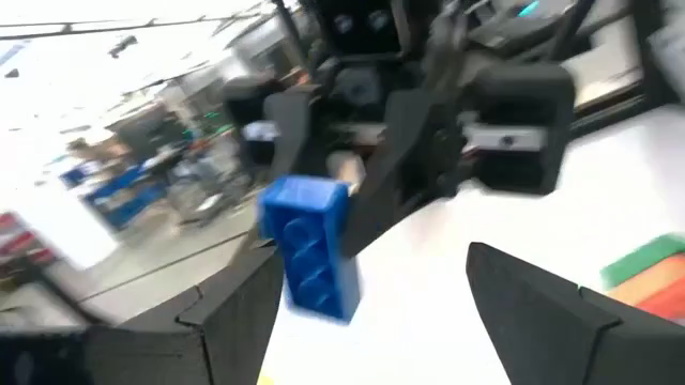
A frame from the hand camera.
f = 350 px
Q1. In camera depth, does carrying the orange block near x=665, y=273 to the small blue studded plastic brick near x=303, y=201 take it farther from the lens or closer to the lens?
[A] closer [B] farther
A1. A

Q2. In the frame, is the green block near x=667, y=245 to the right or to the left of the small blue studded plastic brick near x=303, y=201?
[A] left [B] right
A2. B

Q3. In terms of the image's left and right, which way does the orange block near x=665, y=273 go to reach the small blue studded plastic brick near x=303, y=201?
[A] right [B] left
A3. B

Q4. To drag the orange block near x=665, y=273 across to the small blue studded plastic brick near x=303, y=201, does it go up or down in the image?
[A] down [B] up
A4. B

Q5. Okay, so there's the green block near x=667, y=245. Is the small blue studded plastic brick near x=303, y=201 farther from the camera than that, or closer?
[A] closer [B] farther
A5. A

